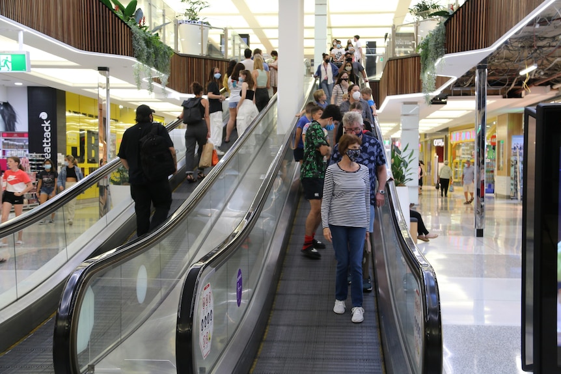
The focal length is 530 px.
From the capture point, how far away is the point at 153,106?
21.6m

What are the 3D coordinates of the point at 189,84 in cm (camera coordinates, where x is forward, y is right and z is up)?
(1744, -300, 337)

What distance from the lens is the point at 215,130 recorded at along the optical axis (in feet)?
32.3

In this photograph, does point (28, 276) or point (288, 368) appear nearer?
point (288, 368)

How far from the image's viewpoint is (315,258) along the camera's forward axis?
6.15 metres

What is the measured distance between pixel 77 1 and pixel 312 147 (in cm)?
719

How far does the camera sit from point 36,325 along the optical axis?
4.99 metres

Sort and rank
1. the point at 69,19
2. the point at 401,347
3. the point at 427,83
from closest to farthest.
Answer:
the point at 401,347 < the point at 69,19 < the point at 427,83

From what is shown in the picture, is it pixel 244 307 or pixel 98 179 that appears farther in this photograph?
pixel 98 179

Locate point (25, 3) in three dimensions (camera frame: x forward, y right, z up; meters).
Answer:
(8.75, -4.20, 3.02)

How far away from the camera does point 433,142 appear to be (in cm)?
4088

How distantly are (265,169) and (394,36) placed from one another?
1072cm

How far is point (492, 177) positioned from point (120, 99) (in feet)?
61.0

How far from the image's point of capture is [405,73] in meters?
16.9

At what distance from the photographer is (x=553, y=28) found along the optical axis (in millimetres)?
11141

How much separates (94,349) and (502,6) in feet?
27.8

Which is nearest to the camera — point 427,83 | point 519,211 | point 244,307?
point 244,307

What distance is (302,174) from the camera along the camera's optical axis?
6.00 m

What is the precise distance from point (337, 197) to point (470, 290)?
3221mm

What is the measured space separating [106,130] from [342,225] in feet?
31.9

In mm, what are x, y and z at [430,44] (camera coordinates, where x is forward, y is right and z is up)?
(11164, 3150, 2993)

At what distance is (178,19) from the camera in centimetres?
1722

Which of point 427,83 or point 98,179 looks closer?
point 98,179
